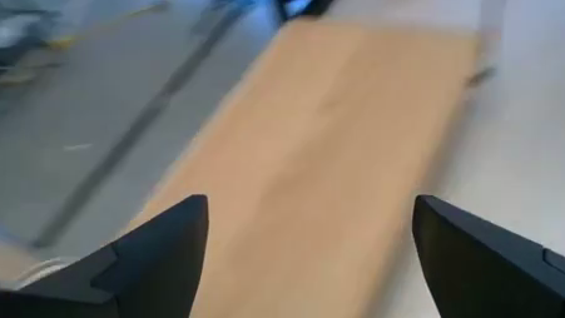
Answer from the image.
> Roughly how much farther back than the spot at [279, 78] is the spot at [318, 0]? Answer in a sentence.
The distance from the camera to the spot at [318, 0] minus the distance to the spot at [279, 78] comes out to 105 millimeters.
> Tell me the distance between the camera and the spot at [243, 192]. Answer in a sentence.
From the viewpoint of this photo, the spot at [243, 192] is 315 millimeters away.
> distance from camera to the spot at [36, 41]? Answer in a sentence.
Along the camera's viewing axis, the spot at [36, 41] is 2601 millimeters out.
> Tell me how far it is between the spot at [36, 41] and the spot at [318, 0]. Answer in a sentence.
Going straight from the spot at [36, 41] to the spot at [318, 0] covers 2767 millimeters.
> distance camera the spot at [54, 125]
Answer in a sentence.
Relative to the camera, the spot at [54, 125] sits at a depth of 2008 millimeters.
